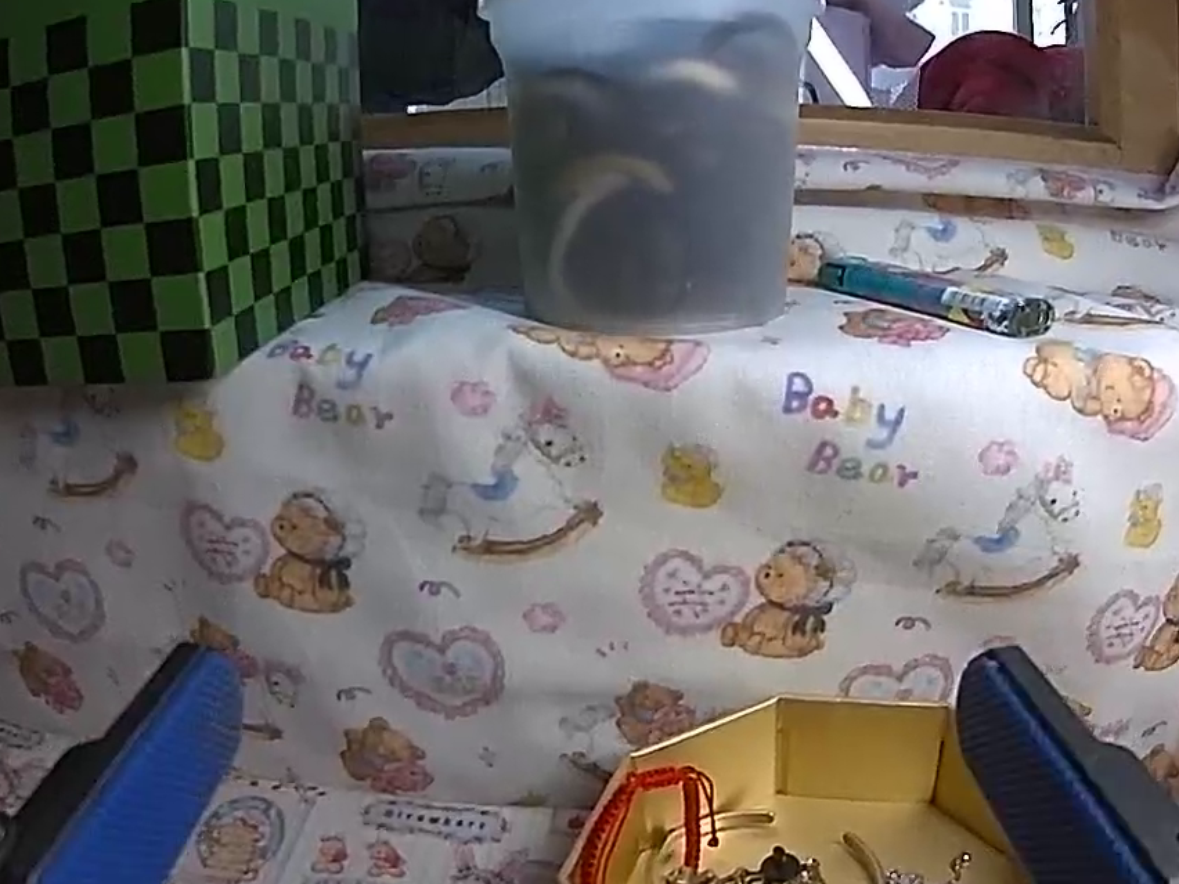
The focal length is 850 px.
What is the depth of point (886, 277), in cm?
24.9
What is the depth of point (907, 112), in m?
0.343
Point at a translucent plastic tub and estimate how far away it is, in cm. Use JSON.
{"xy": [649, 49], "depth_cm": 19.4}
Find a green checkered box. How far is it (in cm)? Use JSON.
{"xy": [72, 123], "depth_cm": 16.6}
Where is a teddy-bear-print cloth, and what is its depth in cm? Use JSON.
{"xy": [480, 548], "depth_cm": 22.0}
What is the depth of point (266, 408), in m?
0.210
